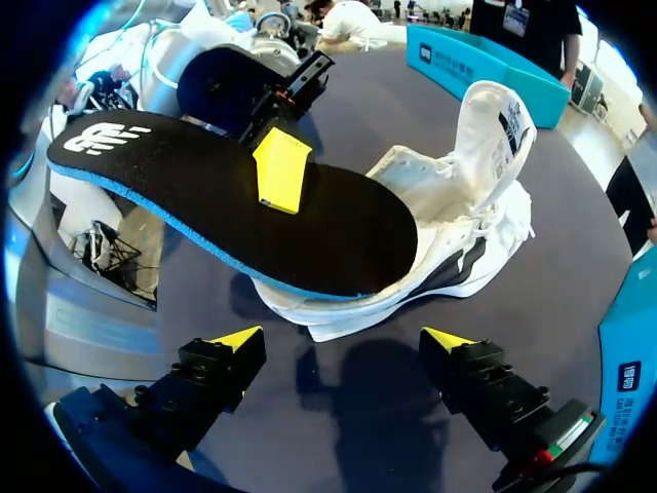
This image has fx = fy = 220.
How far away does the tongue seen at x=502, y=114 sit from the point where this was shot?
A) 23.5 cm
B) 39.6 cm
C) 8.3 cm
D) 14.0 cm
Answer:
C)
How far away does the spot at pixel x=360, y=158 sit from the point where this was shot?
A) 130.8 cm
B) 28.5 cm
C) 13.3 cm
D) 61.0 cm
Answer:
B)
How far away does the spot at pixel x=443, y=264 sit from the point where this was shot?
A) 6.6 cm
B) 14.0 cm
Answer:
B)
